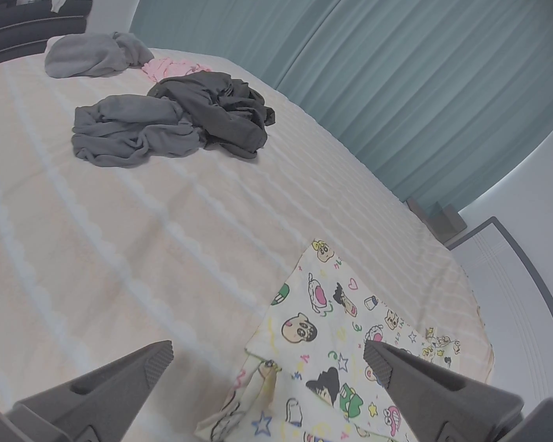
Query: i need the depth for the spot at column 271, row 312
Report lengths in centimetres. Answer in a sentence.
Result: The camera sees the spot at column 271, row 312 at a depth of 21.8 cm.
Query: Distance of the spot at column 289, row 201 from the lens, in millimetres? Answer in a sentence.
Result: The spot at column 289, row 201 is at a depth of 396 mm.
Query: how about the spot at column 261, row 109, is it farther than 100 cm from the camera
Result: no
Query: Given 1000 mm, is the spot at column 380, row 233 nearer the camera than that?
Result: yes
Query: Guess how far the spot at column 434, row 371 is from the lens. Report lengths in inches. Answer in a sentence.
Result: From the lens, the spot at column 434, row 371 is about 1.8 in away.
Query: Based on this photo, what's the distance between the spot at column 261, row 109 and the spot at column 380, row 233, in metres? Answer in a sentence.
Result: The segment joining the spot at column 261, row 109 and the spot at column 380, row 233 has a length of 0.486 m.
